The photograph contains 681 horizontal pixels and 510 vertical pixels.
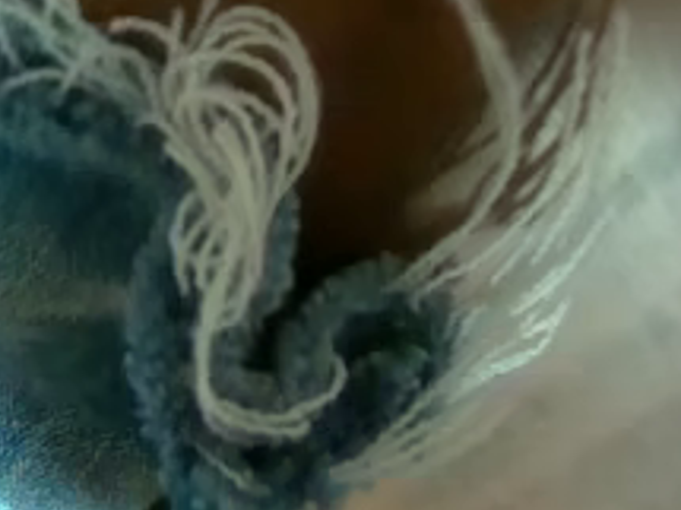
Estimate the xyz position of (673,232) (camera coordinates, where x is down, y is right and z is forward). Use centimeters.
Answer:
(-0.2, 2.1, 7.0)

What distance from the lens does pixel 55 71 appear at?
0.215 feet

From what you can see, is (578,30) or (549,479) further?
(549,479)

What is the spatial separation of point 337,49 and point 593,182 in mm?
19

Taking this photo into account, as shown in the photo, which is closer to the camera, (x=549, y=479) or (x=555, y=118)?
(x=555, y=118)

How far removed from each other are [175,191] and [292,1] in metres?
0.017

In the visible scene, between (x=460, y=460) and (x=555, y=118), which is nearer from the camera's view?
(x=555, y=118)

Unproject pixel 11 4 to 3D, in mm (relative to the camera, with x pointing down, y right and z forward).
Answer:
(-16, -21, 62)

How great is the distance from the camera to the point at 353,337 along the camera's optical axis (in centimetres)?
7.9

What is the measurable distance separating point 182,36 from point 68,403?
0.127 ft

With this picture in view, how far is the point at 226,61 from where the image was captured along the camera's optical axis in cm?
6.5

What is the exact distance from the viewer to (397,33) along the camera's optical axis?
62 mm

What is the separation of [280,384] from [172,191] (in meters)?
0.018

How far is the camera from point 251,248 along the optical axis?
0.073m

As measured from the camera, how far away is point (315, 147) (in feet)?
0.226

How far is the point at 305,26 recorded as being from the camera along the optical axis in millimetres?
63

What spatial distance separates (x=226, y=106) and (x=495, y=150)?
1.8cm

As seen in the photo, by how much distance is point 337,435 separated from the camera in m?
0.085

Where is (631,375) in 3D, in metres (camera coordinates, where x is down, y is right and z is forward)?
(0.009, 0.021, 0.080)

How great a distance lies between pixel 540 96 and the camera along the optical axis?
6.4 centimetres
